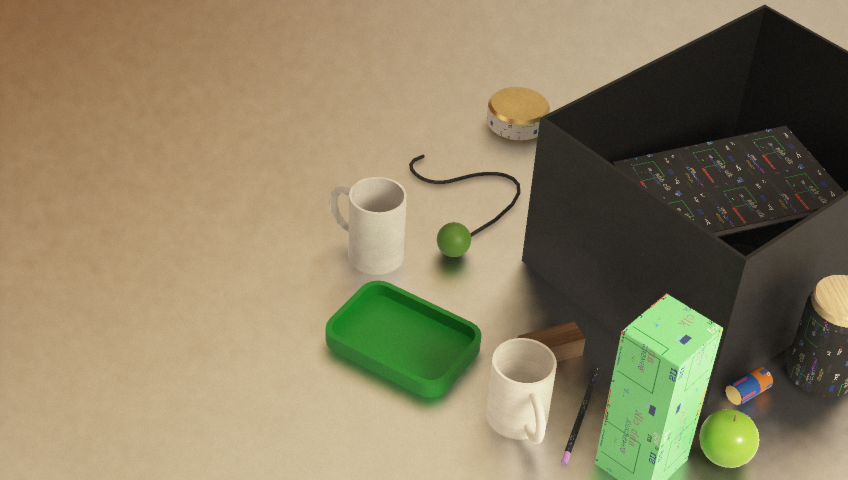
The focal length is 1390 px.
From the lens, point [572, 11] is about 2.15m away.
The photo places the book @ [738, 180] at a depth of 1.65m.
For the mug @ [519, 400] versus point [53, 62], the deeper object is point [53, 62].
